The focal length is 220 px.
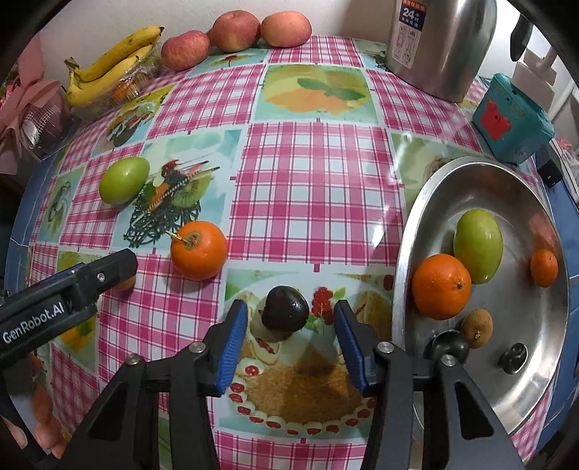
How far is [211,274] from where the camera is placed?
0.128m

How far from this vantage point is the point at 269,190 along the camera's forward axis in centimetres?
15.5

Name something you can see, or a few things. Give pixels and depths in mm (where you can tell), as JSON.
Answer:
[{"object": "steel thermos", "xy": [437, 47]}, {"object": "teal box", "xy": [511, 119]}, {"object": "pink bouquet", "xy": [29, 109]}, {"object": "small brown fruit", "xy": [477, 328]}, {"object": "small dark fruit", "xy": [285, 313], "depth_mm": 114}, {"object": "green fruit", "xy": [478, 245], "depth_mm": 100}]

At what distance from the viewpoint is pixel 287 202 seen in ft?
0.497

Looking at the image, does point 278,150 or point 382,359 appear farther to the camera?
point 278,150

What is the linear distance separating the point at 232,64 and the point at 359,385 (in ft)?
1.151

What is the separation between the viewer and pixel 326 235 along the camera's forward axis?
0.143 m

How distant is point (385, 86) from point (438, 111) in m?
0.066

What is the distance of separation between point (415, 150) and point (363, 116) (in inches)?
2.25

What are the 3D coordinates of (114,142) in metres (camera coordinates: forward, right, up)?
(0.197, -0.227, 0.139)

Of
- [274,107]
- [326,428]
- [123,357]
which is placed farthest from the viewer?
[274,107]

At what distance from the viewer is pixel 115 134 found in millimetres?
200

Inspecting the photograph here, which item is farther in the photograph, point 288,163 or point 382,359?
point 288,163

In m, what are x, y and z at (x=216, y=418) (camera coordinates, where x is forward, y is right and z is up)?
(0.114, -0.050, -0.117)

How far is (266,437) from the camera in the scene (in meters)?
0.108

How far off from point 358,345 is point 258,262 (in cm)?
8.5

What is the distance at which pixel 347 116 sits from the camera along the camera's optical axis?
17.0 centimetres

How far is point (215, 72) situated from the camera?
0.213m
